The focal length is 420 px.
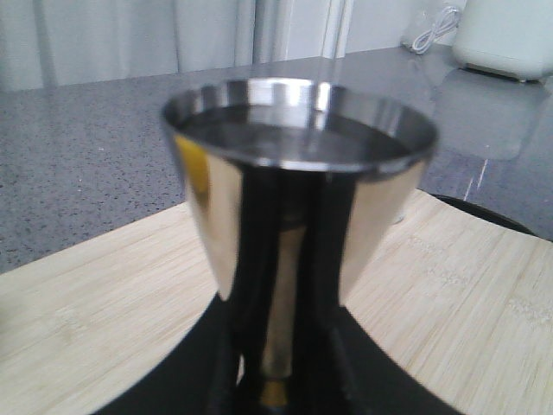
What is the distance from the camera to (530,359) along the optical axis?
18.8 centimetres

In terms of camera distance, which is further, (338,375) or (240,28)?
(240,28)

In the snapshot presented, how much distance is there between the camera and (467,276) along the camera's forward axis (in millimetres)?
236

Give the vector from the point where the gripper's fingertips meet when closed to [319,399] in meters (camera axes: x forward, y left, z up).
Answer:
(-0.033, -0.009, -0.007)

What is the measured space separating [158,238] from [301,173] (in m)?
0.192

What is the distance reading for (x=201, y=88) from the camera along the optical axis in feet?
0.311

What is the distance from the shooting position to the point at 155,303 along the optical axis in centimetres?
19.1

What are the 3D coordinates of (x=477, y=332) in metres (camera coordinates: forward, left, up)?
(0.198, -0.092, -0.066)

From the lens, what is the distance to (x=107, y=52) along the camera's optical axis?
543 mm

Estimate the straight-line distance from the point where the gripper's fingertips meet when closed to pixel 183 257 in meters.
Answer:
0.116

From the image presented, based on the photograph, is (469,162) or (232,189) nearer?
(232,189)

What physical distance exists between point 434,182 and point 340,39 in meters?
0.566

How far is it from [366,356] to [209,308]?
35mm

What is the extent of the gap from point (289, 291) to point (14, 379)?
0.132 meters

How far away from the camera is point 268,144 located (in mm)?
91

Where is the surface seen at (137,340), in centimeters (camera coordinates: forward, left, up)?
(17.3, 5.6, -6.0)

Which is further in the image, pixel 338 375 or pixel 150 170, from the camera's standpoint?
pixel 150 170

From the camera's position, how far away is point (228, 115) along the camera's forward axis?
0.095 m

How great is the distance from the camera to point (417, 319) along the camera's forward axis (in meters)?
0.202

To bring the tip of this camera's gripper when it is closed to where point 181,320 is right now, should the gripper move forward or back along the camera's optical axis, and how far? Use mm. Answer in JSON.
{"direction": "forward", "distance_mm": 68}

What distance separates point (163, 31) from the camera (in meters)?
0.583

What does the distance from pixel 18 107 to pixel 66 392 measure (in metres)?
0.367

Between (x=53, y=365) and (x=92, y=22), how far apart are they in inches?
18.61

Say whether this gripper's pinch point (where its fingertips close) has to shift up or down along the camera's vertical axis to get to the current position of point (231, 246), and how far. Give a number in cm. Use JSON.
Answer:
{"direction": "up", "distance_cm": 2.4}

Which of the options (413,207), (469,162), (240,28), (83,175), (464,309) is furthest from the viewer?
(240,28)

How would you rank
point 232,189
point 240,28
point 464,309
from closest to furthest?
1. point 232,189
2. point 464,309
3. point 240,28

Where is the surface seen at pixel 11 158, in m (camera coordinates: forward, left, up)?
(0.332, 0.205, 0.024)
